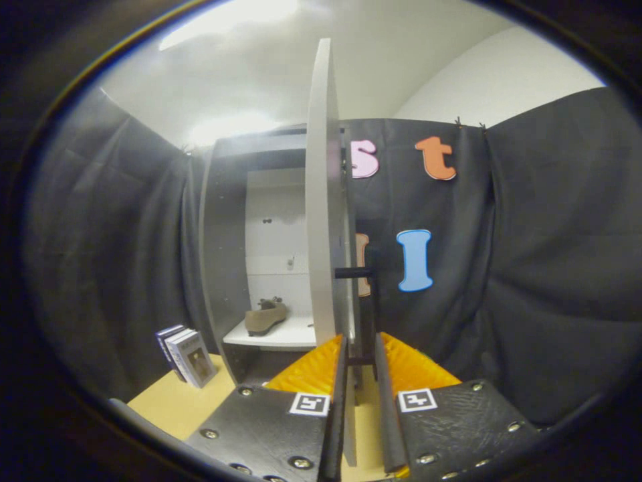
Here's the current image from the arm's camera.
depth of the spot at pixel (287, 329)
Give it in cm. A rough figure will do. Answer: 57 centimeters
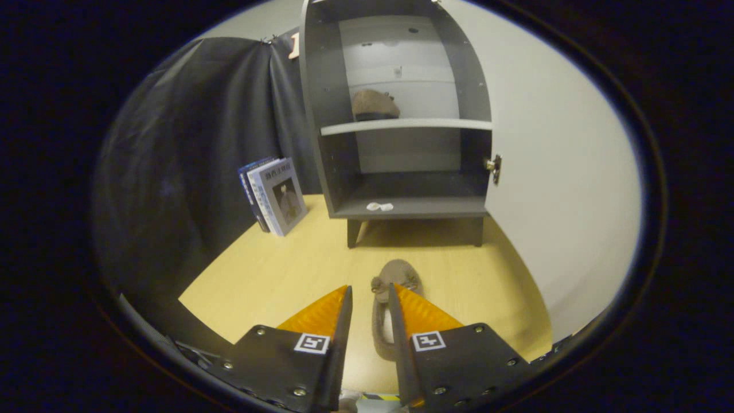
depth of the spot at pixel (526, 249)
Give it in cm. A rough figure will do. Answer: 20 centimeters
